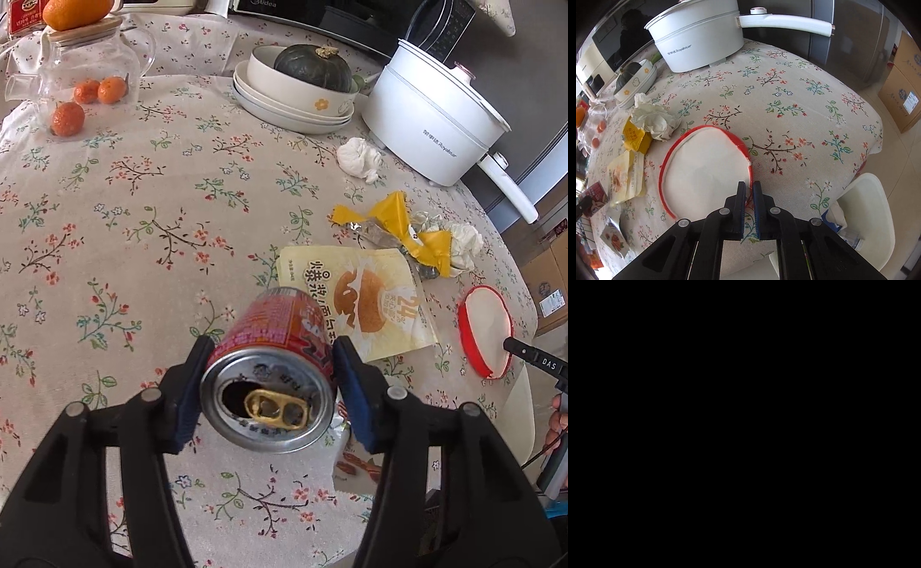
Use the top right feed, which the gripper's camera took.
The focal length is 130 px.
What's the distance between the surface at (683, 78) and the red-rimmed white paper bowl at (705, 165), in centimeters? Approx. 23.8 cm.
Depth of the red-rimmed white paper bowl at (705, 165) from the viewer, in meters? Approx. 0.145 m.
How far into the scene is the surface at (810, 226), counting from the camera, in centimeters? Approx. 6.3 cm.
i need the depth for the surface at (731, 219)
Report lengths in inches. Approx. 3.0 in.
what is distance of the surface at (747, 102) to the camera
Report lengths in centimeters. Approx. 18.2 cm.
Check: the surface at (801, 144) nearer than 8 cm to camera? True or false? False.
